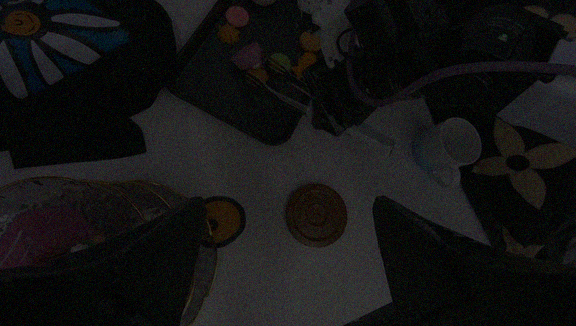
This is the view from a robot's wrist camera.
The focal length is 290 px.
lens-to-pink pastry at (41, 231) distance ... 0.194 m
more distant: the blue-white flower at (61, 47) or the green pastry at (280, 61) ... the green pastry
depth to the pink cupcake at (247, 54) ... 0.508 m
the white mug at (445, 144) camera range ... 0.553 m
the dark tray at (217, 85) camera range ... 0.531 m
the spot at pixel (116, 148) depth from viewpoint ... 0.459 m
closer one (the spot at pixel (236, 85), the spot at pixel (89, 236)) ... the spot at pixel (89, 236)
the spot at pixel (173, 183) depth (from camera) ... 0.475 m
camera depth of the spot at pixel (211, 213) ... 0.476 m
